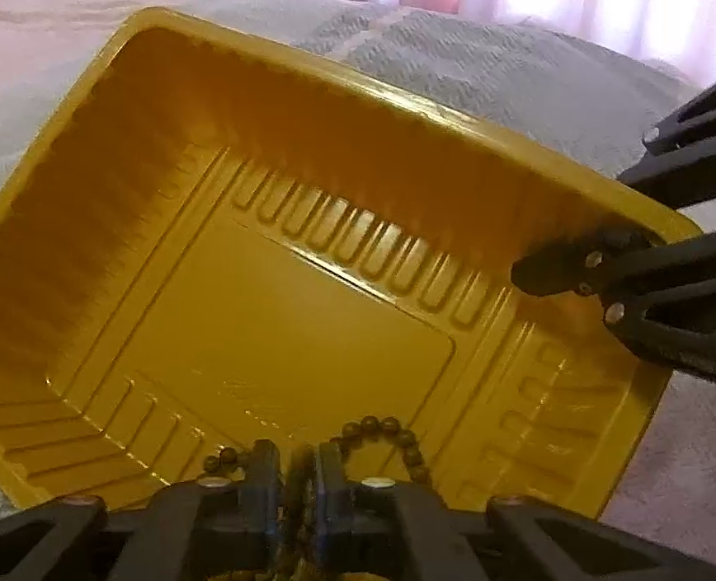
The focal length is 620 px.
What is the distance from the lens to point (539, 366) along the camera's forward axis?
0.776 feet

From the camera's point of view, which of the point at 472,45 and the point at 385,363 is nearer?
the point at 385,363

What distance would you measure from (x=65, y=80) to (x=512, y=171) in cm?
49.2

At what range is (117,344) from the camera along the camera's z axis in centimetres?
27.5

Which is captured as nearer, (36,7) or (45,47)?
(45,47)

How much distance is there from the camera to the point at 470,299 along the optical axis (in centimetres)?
25.1

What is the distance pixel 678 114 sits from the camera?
0.633ft

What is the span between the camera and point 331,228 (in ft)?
0.90

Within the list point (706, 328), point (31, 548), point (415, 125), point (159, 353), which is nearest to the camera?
point (31, 548)

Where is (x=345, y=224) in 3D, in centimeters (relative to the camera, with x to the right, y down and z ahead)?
(-0.6, -2.9, 27.3)

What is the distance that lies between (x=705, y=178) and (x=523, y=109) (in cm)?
35.0

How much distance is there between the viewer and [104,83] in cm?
25.2

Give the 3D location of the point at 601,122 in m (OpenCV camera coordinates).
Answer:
(0.214, -0.146, 0.493)

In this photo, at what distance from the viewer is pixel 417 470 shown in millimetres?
232

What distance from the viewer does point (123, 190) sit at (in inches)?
11.04

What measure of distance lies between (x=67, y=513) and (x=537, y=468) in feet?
0.55

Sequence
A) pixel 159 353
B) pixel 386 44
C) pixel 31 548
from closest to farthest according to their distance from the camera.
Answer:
pixel 31 548
pixel 159 353
pixel 386 44

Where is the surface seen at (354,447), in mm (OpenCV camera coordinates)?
(-1, 63, 242)

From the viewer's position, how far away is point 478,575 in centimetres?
7.2

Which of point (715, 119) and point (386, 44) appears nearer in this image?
point (715, 119)

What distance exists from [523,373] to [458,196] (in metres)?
0.07

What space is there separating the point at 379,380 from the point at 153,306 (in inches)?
4.40

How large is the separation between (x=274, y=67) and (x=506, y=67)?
0.39 m
